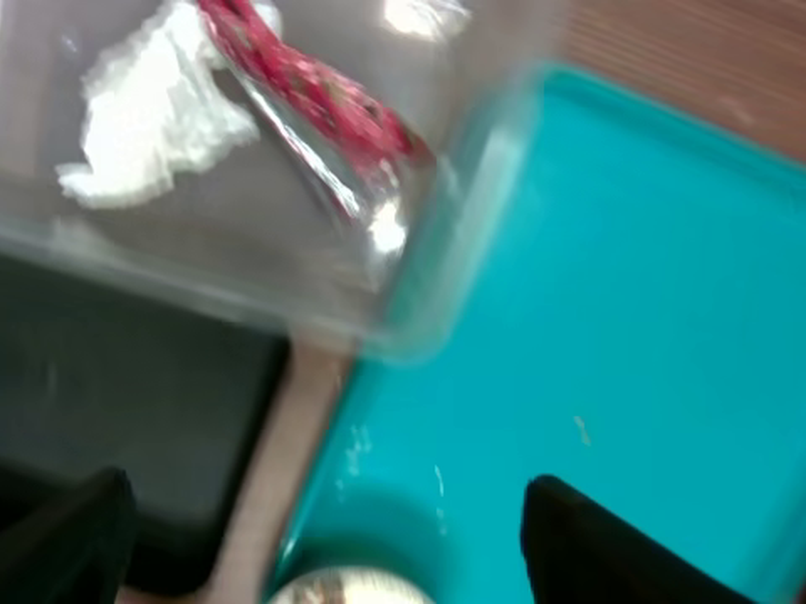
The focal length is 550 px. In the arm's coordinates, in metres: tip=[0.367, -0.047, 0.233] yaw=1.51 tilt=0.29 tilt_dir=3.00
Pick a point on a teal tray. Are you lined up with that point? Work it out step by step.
Teal tray: at (643, 371)
Going straight down, the gripper lands at: (321, 330)
Gap right in the image ≈ 0.198 m
Gap up in the image ≈ -0.044 m
Image right, in the arm's axes = (cos(yaw), sin(yaw)) = (cos(1.51), sin(1.51)) = (0.061, 0.998)
Image up, in the arm's axes = (-sin(yaw), cos(yaw)) = (-0.998, 0.061)
Move = gap right * image right + gap up * image up = 0.198 * (0.061, 0.998) + (-0.044) * (-0.998, 0.061) = (0.056, 0.195) m
New position = tip + move = (0.367, -0.047) + (0.056, 0.195) = (0.423, 0.148) m
Length of the move = sqrt(0.056^2 + 0.195^2) = 0.203 m
Lined up (within 0.02 m)? 0.203 >= 0.02, so no
